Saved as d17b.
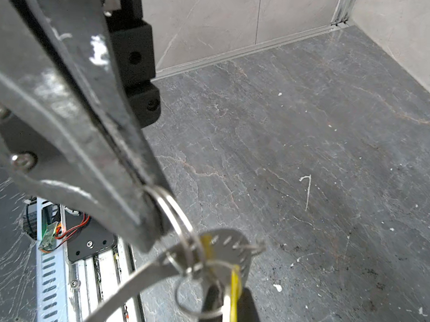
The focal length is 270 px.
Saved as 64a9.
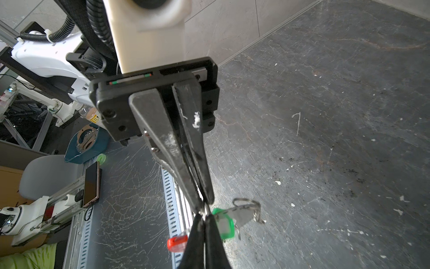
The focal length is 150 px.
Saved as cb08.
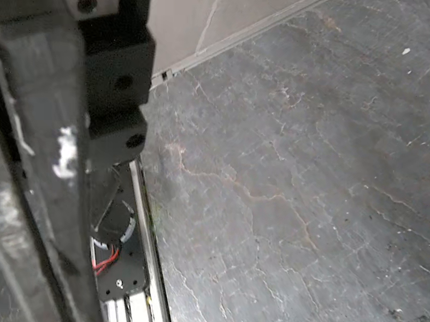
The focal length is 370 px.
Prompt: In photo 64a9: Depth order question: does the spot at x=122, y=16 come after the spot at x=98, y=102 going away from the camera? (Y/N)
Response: N

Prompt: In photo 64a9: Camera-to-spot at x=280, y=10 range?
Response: around 62.8 centimetres

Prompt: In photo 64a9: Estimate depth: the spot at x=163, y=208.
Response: around 46.8 centimetres

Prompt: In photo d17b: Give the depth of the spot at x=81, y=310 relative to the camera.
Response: around 40.1 centimetres

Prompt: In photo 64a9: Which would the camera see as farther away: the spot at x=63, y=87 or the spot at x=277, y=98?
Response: the spot at x=277, y=98

